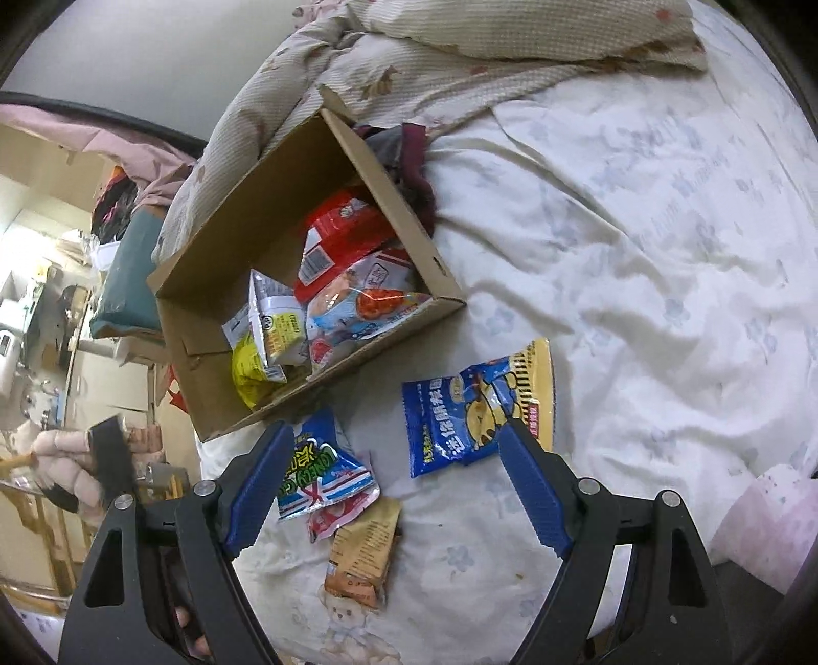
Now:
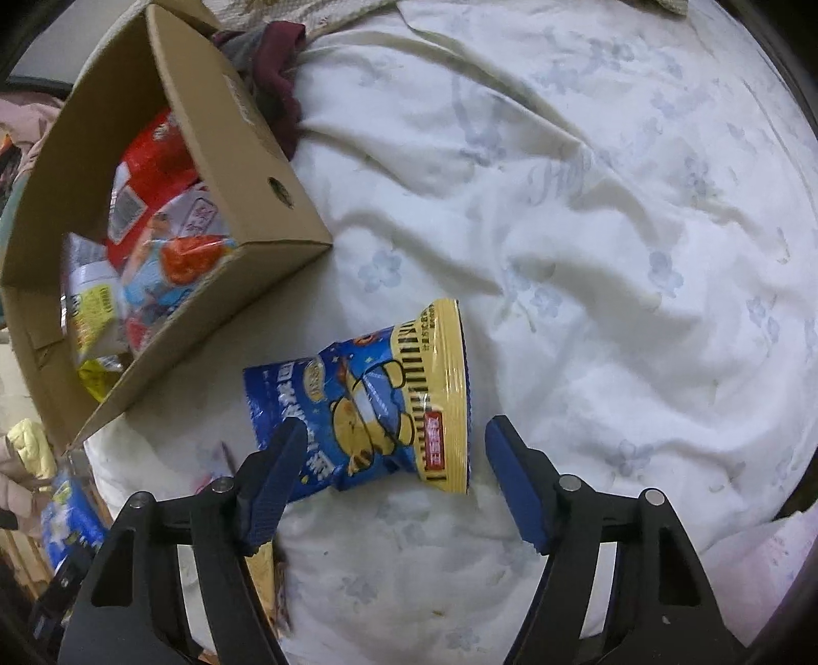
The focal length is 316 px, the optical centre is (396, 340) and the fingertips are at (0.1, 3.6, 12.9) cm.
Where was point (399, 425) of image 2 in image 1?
[513, 410]
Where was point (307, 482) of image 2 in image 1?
[432, 460]
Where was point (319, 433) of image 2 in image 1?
[456, 423]
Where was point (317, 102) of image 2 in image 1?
[447, 197]
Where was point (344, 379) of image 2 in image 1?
[478, 387]
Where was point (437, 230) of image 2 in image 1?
[535, 295]
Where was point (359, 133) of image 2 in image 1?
[482, 226]
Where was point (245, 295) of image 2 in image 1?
[411, 331]
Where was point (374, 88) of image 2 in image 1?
[488, 189]
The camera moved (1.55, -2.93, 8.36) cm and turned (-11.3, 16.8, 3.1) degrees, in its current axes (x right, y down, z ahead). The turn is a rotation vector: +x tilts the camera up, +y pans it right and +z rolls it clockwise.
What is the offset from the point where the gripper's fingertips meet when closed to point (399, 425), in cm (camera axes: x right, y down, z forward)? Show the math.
Same point in image 1: (513, 410)
Lens distortion: small
Without the rotation = (513, 410) rotated by (11.3, -16.8, -3.1) degrees = (415, 340)
Shift in y = 340 - 425 = -85 px
Pixels from centre = 340 - 340 = 0 px
Depth = (focal length * move down - pixels from centre * move ahead) / shift = (316 * (-2.93) - 0 * 8.36) / (-85) = (-925.88 - 0) / (-85) = -925.88 / (-85) = 10.9 cm
Right of the camera = (x - centre x) * depth / focal length = (399 - 396) * 10.9 / 316 = 0.1 cm
Down from the camera = (y - centre y) * depth / focal length = (425 - 340) * 10.9 / 316 = 2.9 cm
From the fingertips = (right, down, depth) - fingertips = (0.1, 2.9, 10.9) - (0.1, 3.6, 12.9) = (0.0, -0.7, -2.0) cm
Between the fingers? maybe
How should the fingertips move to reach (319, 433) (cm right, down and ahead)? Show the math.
Same point in image 1: (456, 423)
Lens distortion: small
Without the rotation = (456, 423) rotated by (11.3, -16.8, -3.1) degrees = (364, 357)
Shift in y = 357 - 433 = -76 px
Pixels from centre = 357 - 340 = 17 px
Depth = (focal length * move down - pixels from centre * move ahead) / shift = (316 * (-2.93) - 17 * 8.36) / (-76) = (-925.88 - 142.12) / (-76) = -1068 / (-76) = 14.1 cm
Right of the camera ≈ -3.6 cm
Down from the camera ≈ 4.4 cm
From the fingertips = (right, down, depth) - fingertips = (-3.6, 4.4, 14.1) - (0.1, 3.6, 12.9) = (-3.7, 0.8, 1.2) cm
Between the fingers? maybe
